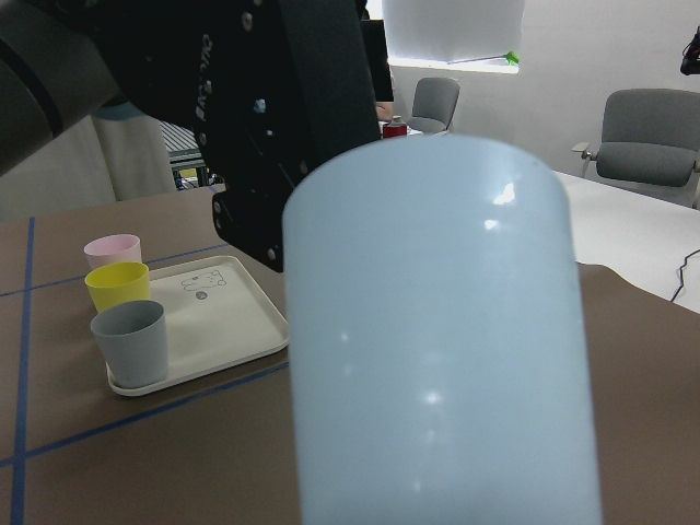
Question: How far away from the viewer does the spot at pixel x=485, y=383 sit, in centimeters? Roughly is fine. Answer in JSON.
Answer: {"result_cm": 11}

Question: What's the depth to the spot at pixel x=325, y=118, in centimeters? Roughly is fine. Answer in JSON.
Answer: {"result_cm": 18}

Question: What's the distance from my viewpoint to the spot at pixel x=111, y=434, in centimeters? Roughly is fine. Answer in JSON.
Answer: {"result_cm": 52}

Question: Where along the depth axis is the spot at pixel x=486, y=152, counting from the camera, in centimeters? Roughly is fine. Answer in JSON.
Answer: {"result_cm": 12}

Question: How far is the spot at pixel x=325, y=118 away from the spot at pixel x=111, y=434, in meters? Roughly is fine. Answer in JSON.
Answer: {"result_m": 0.47}

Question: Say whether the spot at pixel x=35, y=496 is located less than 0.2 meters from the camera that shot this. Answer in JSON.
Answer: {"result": false}

